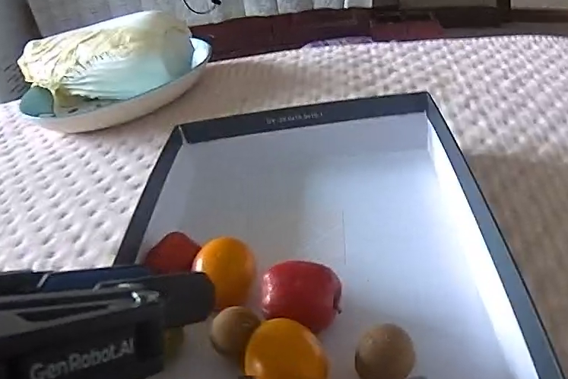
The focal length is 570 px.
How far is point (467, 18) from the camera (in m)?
2.055
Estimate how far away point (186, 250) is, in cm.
27.4
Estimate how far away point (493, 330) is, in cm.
24.4
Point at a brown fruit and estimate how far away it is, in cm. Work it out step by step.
Location: (384, 359)
Opposite edges: (355, 365), (413, 346)
Size in the image = √((413 - 355)² + (365 - 346)²) = 61 px
Physical size ≈ 2.4 cm
Depth = focal length · physical size / size in the image = 570 · 2.4 / 61 = 22.4 cm
